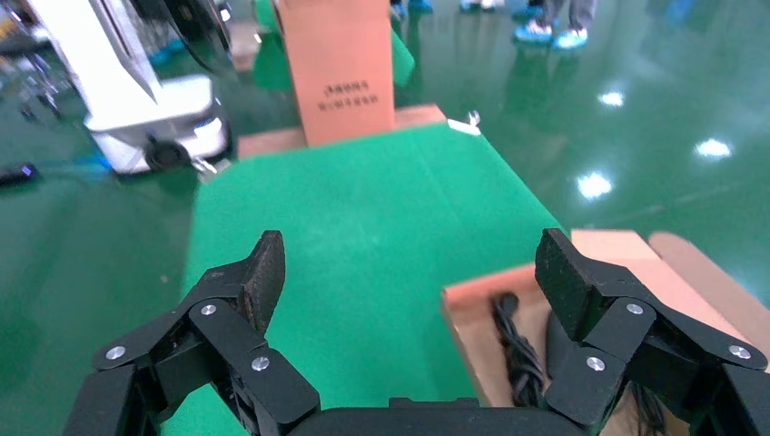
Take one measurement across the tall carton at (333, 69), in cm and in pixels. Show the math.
Actual size ≈ 40.5 cm
Opposite edges: (291, 72), (392, 67)
Apparent size = sqrt((392 - 291)^2 + (72 - 67)^2) = 101 px
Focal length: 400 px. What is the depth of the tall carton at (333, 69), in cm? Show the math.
Distance = focal length * actual size / apparent size = 400 * 40.5 / 101 = 160.4 cm
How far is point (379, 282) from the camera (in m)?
0.57
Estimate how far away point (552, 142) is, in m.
1.99
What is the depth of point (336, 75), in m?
1.58
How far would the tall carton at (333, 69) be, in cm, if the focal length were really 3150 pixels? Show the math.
Distance = focal length * actual size / apparent size = 3150 * 40.5 / 101 = 1263.1 cm
